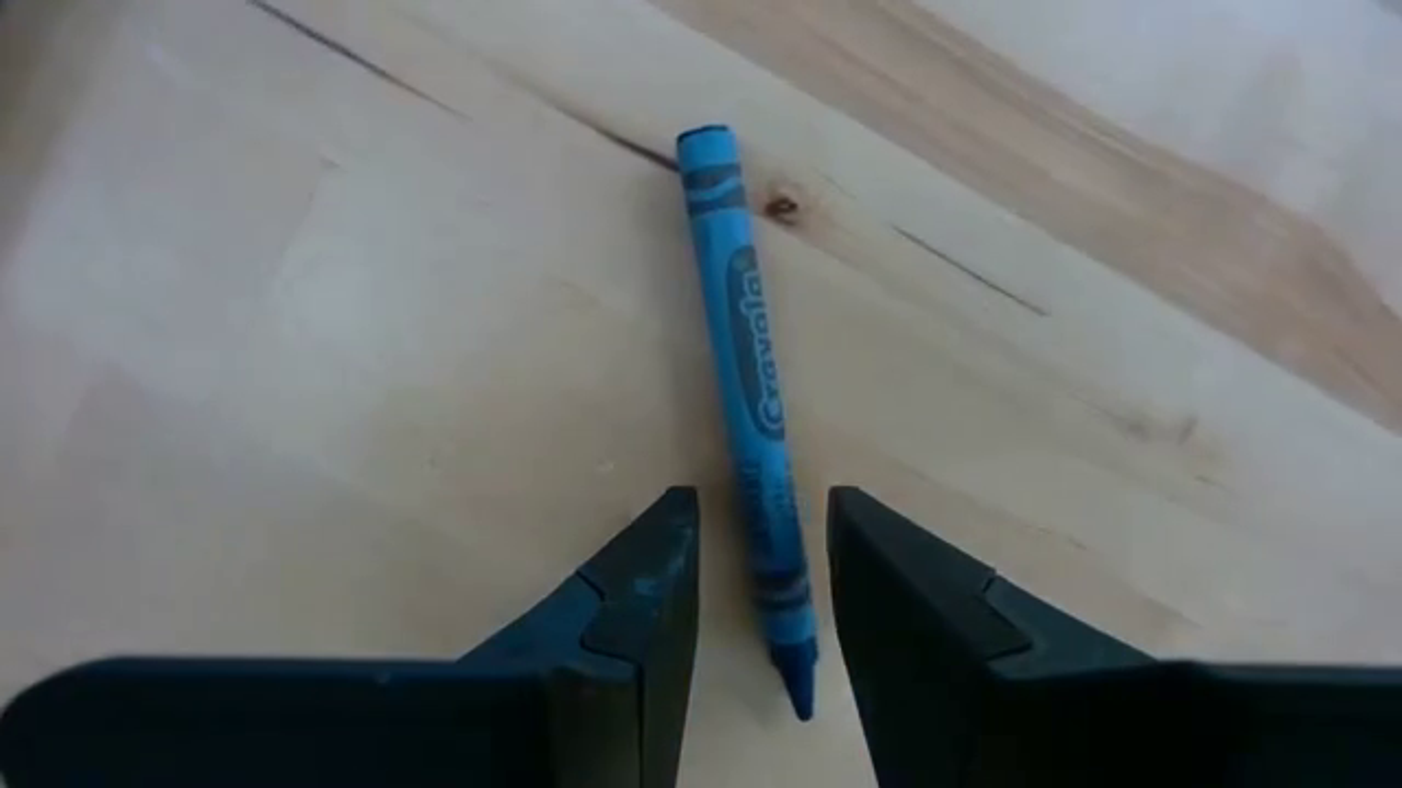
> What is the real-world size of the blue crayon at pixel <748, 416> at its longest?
Around 9 cm
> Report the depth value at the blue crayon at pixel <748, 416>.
Around 10 cm
